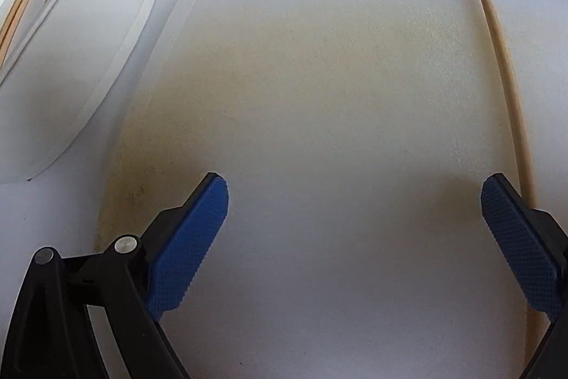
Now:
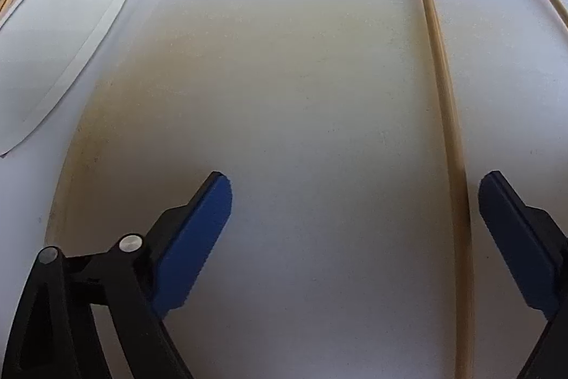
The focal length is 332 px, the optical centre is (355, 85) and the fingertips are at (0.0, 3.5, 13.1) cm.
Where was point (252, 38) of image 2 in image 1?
[305, 51]
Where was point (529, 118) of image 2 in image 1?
out of view
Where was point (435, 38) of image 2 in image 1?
[499, 46]
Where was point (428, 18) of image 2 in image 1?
[490, 25]
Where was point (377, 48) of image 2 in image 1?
[442, 60]
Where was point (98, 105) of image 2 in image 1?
[135, 127]
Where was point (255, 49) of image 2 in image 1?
[311, 64]
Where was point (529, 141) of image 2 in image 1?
out of view
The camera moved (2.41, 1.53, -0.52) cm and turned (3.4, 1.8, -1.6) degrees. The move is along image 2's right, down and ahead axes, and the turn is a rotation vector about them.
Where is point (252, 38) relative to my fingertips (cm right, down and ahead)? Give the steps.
Same point in image 1: (305, 51)
Lens distortion: too large to triangulate
Estimated depth ≈ 15.4 cm
Right of the camera ≈ -5.0 cm
Down from the camera ≈ -2.3 cm
Offset = (right, down, depth) - fingertips = (-5.0, -2.3, 15.4) - (0.0, 3.5, 13.1) = (-5.0, -5.8, 2.3) cm
If I closed now, would that point be between the fingertips? no
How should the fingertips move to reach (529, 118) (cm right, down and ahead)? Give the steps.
Same point in image 1: out of view, so can't triangulate
Estimated depth ≈ 13.2 cm
Right of the camera ≈ 7.7 cm
Down from the camera ≈ 1.5 cm
Offset = (right, down, depth) - fingertips = (7.7, 1.5, 13.2) - (0.0, 3.5, 13.1) = (7.7, -2.0, 0.1) cm
If I closed now, would that point be between the fingertips? no
